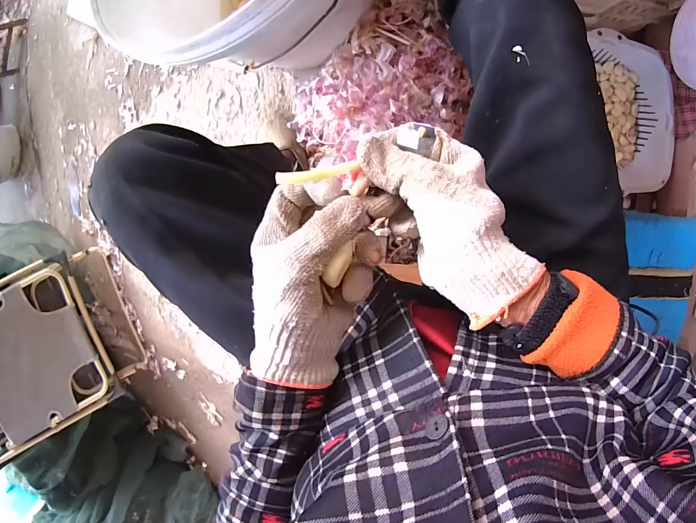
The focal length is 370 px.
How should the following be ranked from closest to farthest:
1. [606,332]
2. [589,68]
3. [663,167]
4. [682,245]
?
[606,332], [589,68], [682,245], [663,167]

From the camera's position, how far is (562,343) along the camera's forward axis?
0.19 m

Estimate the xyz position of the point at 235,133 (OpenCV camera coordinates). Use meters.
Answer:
(-0.229, -0.256, 0.692)

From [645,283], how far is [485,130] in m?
0.38

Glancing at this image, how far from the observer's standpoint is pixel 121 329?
1.21 meters

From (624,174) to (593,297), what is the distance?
526mm

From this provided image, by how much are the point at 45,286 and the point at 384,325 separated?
1215 millimetres

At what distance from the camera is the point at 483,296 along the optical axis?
0.21 meters

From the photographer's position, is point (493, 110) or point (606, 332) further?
point (493, 110)

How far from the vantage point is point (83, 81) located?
828 millimetres

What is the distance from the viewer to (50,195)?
1.15 m

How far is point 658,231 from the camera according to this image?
15.01 inches

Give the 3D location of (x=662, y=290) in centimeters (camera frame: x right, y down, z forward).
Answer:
(47.6, 4.0, 41.1)

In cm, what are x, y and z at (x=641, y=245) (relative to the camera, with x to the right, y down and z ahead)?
(41.1, -2.7, 40.2)

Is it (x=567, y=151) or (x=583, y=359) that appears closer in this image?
(x=583, y=359)

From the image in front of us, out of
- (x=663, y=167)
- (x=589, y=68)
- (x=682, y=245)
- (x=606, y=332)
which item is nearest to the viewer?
(x=606, y=332)

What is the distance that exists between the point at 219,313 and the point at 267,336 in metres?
0.11

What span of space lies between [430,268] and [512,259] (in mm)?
52

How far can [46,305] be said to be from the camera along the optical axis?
901mm

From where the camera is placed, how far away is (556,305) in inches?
7.84

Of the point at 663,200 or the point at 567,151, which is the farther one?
the point at 663,200

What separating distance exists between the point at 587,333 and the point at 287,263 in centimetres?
19.1

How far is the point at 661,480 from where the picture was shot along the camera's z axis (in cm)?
9.8
